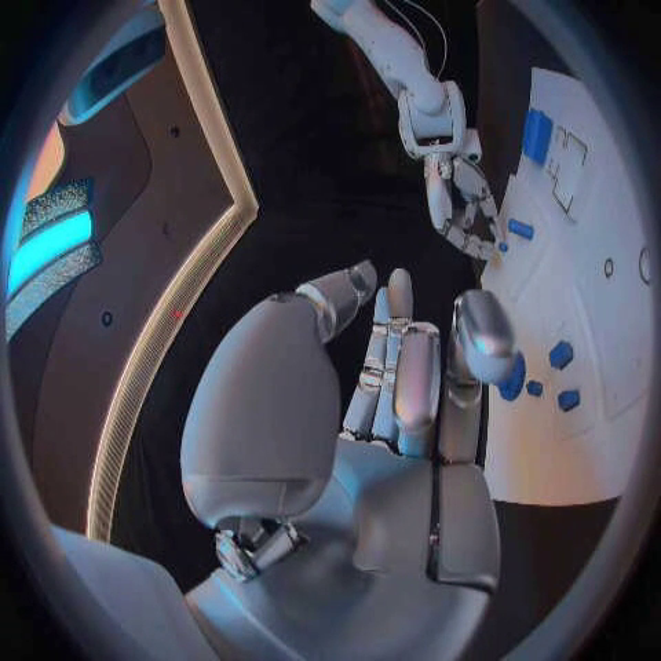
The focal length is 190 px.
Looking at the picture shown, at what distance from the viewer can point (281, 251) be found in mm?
1340

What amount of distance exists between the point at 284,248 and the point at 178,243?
112.7cm

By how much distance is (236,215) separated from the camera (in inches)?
70.03

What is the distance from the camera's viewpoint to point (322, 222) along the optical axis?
130.4 cm

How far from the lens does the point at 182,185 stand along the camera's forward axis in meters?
1.30

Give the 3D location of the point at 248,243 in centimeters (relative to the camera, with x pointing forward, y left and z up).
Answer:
(163.3, 81.6, 68.2)

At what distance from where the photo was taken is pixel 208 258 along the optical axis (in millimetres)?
1567

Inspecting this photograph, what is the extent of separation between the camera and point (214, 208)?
1614 millimetres

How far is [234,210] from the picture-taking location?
5.784 feet

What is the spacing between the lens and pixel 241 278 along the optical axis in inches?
54.82

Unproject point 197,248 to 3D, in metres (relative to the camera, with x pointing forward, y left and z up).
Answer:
(1.486, 1.328, 0.647)

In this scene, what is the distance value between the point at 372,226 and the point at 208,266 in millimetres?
1557

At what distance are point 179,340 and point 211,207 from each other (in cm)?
116.4

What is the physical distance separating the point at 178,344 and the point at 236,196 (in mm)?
1444

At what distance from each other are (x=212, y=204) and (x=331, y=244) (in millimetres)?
1499

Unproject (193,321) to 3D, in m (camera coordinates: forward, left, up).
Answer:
(1.392, 1.240, 0.065)

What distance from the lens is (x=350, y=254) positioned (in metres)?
1.06
